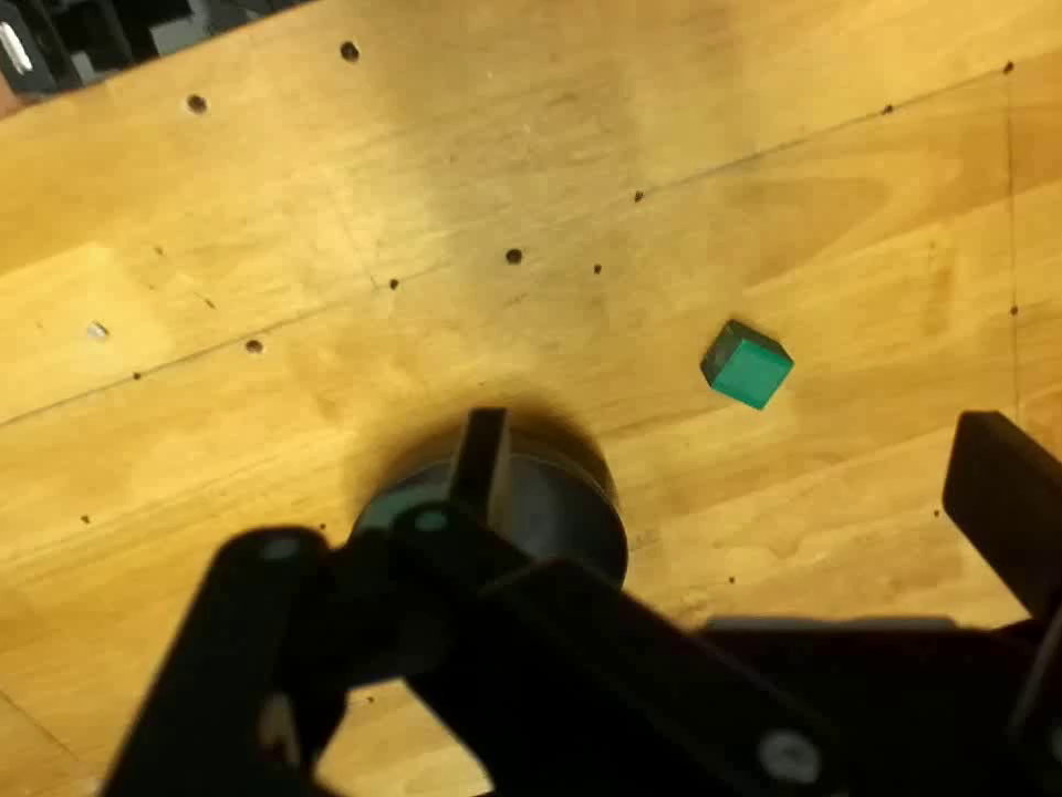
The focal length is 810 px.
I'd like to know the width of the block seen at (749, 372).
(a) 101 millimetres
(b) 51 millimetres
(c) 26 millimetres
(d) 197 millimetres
b
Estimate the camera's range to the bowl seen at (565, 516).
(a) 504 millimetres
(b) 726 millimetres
a
